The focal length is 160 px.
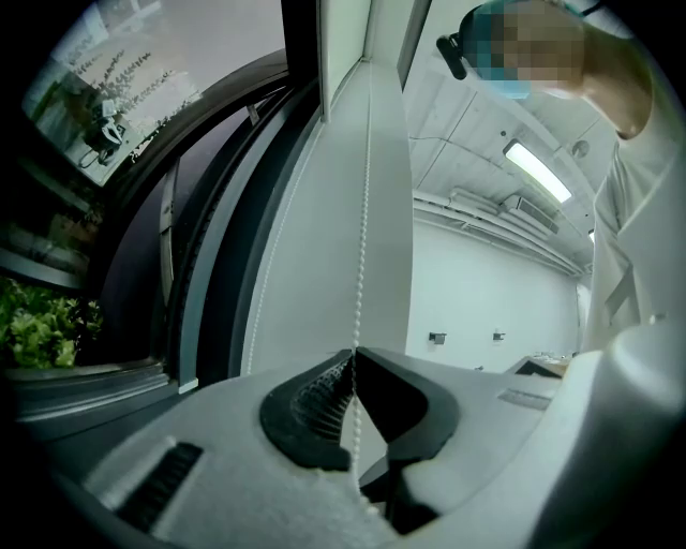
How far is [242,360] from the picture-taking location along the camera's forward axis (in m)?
0.19

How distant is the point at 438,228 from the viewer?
1.96 meters

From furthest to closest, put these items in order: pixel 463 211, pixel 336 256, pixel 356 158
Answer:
pixel 463 211 → pixel 356 158 → pixel 336 256

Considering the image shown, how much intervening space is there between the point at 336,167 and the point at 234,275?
24.8 cm

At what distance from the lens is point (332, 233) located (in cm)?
23.7

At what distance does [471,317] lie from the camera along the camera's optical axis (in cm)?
173.4

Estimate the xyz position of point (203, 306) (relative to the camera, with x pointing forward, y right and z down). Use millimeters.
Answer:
(151, -167, 38)

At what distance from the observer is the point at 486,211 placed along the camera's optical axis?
155.9 centimetres

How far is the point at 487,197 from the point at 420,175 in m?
0.98

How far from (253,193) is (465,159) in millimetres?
2004

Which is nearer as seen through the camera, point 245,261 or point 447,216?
point 245,261

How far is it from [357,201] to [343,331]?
0.667ft

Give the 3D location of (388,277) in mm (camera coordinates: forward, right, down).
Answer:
(226, 61, 5)

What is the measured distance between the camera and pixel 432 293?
5.848 feet

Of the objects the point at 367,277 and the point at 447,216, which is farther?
the point at 447,216

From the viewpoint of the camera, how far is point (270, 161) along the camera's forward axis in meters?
0.22

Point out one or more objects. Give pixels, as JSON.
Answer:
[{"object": "blind", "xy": [361, 253]}, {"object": "beads", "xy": [364, 214]}]

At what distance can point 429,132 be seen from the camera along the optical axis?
1.09 meters
